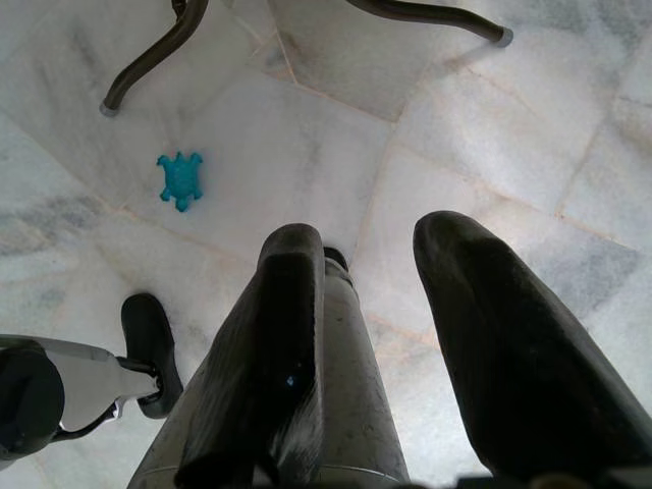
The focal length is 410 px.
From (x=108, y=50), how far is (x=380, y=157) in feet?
1.534

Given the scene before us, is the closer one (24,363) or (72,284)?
(24,363)

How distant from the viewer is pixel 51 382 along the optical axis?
0.356 metres

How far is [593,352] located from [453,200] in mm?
586

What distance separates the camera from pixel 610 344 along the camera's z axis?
629 millimetres

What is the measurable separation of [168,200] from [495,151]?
1.672 feet

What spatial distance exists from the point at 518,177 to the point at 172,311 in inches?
22.56

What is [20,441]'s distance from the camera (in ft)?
1.046

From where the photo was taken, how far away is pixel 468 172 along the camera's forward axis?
0.628 m

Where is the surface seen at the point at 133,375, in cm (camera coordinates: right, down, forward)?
(-25.3, 17.9, 53.7)

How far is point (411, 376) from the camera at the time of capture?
24.93 inches

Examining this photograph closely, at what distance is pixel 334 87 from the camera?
2.092ft

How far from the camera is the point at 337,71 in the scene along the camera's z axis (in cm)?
63.8

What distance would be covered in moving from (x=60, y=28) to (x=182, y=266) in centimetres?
43.4

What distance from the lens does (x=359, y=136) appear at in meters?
0.635

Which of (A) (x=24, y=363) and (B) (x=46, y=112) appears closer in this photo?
(A) (x=24, y=363)

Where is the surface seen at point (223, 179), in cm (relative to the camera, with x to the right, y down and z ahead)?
(-16.1, -9.2, 64.2)

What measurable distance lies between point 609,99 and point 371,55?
0.367 meters

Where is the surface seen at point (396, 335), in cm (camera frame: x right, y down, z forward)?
(10.7, 14.8, 63.3)

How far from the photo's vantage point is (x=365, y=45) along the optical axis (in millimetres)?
636
